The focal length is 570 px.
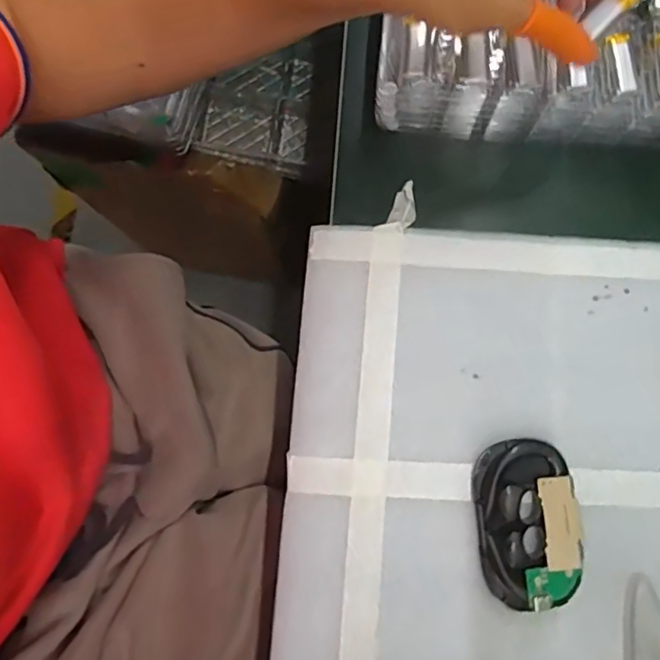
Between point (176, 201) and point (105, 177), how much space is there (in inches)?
3.37

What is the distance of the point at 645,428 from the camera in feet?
1.069

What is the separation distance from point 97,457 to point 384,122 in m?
0.303

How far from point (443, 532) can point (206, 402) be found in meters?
0.222

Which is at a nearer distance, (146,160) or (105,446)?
(105,446)

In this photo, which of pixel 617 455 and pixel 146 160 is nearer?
pixel 617 455

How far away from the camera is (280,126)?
2.253 ft

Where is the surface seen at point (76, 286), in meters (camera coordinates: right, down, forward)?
(-0.195, -0.038, 0.480)

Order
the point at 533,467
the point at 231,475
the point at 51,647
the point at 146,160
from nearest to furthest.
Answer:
the point at 533,467 → the point at 51,647 → the point at 231,475 → the point at 146,160

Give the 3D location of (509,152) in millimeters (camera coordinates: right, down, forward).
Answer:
(125, -124, 374)

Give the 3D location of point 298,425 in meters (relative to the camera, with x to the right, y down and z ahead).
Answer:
(-0.016, 0.053, 0.344)

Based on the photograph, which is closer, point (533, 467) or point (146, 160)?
point (533, 467)

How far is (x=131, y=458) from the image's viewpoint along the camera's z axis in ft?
1.485

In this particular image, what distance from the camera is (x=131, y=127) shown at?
600mm

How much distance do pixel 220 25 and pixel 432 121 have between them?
144 mm

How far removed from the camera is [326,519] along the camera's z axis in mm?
331

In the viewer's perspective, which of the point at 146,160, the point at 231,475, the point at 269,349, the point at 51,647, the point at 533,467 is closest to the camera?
the point at 533,467

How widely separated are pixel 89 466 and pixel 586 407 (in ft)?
1.080

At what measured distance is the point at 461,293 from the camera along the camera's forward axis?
0.346 meters

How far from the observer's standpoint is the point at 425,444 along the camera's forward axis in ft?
1.093

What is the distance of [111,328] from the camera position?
1.570 feet

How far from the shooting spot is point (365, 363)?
1.131 feet

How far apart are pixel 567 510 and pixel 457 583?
0.071 m
